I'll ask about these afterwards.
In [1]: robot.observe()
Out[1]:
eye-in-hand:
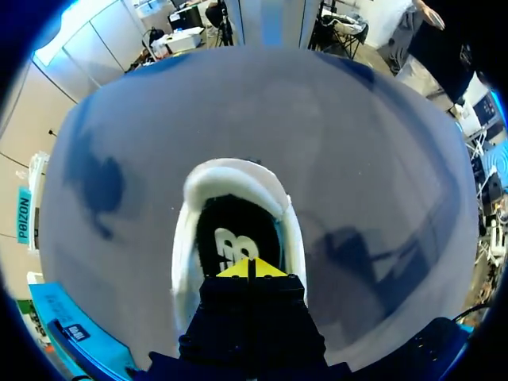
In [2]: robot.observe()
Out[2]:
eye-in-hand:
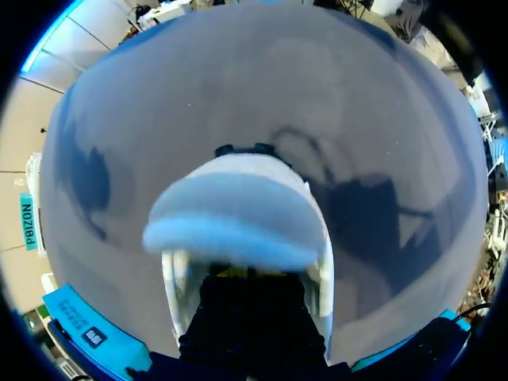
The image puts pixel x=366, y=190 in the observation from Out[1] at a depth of 18.2cm.
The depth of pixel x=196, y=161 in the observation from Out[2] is 15.3cm.
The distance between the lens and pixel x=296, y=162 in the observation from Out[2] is 14.5cm.
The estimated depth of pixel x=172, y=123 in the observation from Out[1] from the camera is 22.1cm.
